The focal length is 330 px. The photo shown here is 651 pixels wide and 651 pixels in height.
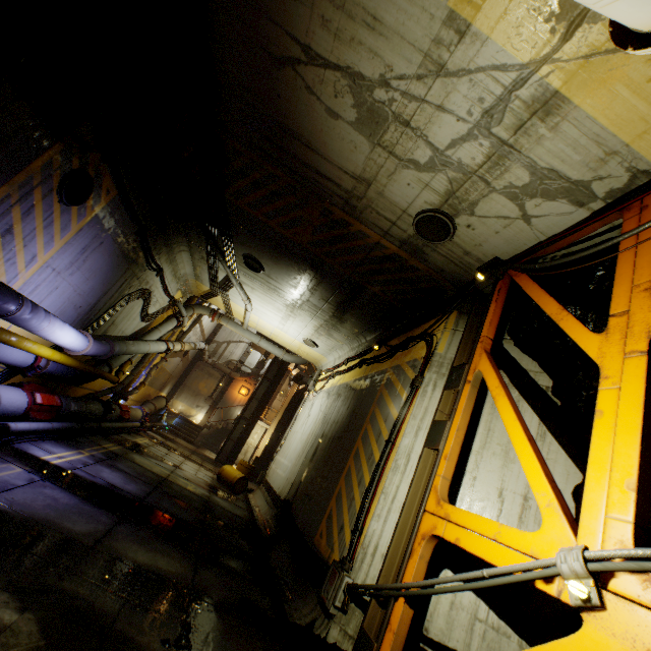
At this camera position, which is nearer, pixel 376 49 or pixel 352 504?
pixel 376 49

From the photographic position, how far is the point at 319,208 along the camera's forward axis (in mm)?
7469

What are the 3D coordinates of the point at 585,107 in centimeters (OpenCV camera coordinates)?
(310, -261, 389)

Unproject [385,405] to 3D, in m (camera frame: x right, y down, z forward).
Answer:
(1.40, 1.88, 7.67)

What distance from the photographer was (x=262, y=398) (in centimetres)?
2244

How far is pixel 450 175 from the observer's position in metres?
5.38

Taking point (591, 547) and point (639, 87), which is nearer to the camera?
point (591, 547)

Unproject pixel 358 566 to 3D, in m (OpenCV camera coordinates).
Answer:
(0.53, 3.89, 5.26)

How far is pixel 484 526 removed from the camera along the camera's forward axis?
3590 millimetres

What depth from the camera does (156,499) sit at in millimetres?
7668

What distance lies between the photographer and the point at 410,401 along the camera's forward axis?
21.5 feet

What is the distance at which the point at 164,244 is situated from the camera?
38.4 ft

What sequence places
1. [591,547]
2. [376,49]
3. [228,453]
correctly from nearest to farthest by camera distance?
[591,547] < [376,49] < [228,453]

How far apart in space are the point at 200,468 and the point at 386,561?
1272cm

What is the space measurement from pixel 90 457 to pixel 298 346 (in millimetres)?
10203

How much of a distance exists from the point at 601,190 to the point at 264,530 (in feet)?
37.4

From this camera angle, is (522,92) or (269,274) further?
(269,274)

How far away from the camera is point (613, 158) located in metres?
4.17

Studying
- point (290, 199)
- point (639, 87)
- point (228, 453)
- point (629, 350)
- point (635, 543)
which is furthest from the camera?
point (228, 453)

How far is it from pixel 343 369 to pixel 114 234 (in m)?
8.69

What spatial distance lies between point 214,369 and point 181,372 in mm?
2619

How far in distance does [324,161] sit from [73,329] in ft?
22.0

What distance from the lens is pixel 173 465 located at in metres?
12.5
